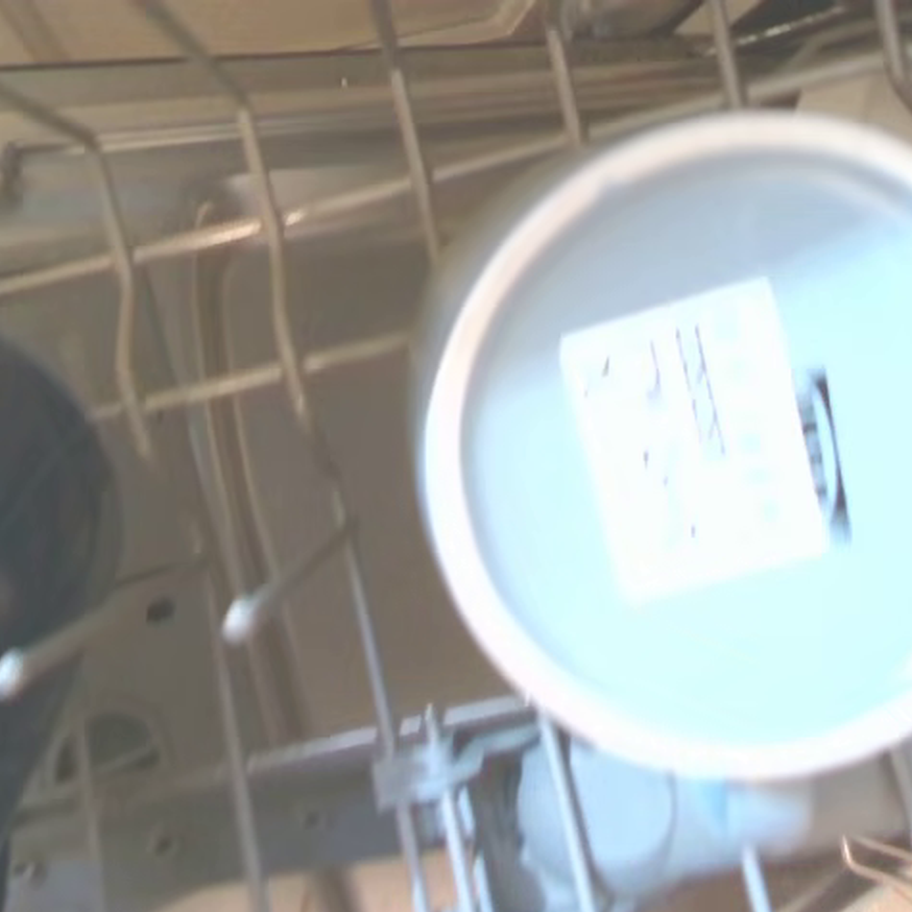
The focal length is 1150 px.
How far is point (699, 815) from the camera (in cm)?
22.9
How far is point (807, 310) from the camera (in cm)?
14.3
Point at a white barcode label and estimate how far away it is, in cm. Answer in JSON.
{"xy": [680, 388], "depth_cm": 14.5}
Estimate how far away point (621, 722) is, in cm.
14.4
